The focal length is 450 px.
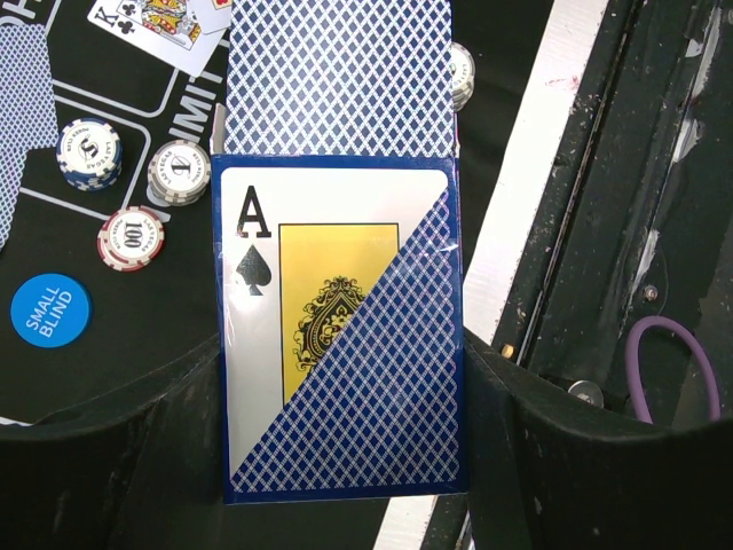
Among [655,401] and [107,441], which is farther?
[655,401]

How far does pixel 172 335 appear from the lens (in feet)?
1.028

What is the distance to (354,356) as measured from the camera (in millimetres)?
114

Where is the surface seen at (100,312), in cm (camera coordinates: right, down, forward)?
(-18.7, 2.2, 30.9)

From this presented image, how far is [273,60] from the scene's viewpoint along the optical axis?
0.118 metres

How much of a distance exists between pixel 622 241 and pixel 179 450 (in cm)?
35.9

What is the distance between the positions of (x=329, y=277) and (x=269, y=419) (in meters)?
0.039

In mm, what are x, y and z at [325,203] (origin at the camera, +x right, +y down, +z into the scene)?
(-11, -20, 114)

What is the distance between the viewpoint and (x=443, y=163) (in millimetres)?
118

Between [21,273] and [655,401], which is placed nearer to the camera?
[21,273]

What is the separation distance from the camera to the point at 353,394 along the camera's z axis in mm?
114

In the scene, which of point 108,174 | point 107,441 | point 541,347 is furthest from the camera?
point 541,347

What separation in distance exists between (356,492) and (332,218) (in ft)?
0.234

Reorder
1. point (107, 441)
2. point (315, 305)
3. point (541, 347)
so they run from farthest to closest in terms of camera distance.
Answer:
point (541, 347)
point (315, 305)
point (107, 441)

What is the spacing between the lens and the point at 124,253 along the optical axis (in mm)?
306

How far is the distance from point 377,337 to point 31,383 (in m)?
0.304

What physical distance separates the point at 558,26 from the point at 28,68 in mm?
394

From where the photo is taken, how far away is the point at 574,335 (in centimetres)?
34.4

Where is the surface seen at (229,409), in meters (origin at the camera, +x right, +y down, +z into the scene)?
(-0.035, 0.032, 0.112)

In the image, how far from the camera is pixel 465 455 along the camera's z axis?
11.7cm

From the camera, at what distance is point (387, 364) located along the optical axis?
0.115 m

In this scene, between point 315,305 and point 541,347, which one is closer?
point 315,305

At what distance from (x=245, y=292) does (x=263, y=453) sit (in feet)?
0.134
